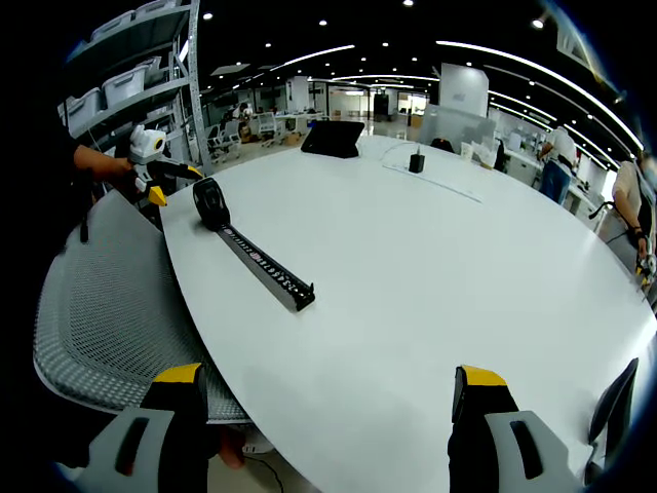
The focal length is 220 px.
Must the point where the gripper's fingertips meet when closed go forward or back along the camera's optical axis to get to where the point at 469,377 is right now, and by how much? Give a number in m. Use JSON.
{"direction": "back", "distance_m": 0.044}

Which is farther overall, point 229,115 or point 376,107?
point 376,107

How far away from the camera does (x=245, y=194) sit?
447mm

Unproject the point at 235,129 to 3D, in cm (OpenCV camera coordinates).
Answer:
(-177.0, -243.0, 324.6)

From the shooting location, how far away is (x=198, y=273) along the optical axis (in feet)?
0.865

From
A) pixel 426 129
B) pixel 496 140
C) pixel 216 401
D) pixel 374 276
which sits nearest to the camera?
pixel 216 401

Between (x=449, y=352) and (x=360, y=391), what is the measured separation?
0.308 ft

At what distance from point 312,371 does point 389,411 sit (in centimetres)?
7.5

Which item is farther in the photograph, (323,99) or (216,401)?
(323,99)

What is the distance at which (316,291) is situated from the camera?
239 millimetres

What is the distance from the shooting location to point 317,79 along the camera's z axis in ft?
14.644

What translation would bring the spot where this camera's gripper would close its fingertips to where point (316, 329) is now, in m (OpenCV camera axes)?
(-0.017, 0.005, 0.078)

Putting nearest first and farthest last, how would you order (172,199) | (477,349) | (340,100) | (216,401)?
1. (216,401)
2. (477,349)
3. (172,199)
4. (340,100)

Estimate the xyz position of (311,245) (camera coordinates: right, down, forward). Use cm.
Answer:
(-2.6, -2.0, 30.0)

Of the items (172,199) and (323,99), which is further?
(323,99)

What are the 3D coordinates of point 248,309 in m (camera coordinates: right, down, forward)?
(-0.088, 0.054, 0.220)

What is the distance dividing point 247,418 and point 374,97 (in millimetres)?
6545

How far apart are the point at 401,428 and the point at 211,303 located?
234mm

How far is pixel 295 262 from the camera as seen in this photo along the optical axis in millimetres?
275

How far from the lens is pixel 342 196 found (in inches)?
16.30

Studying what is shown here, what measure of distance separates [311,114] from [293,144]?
101.8 cm

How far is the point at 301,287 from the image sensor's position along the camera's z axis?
0.231 metres

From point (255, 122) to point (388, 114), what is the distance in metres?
3.556

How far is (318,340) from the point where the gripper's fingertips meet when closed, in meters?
0.071

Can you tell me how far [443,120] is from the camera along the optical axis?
94.8 centimetres

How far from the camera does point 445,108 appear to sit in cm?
92.2

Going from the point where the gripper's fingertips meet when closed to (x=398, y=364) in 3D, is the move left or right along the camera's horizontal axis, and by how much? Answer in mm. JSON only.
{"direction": "right", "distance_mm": 57}
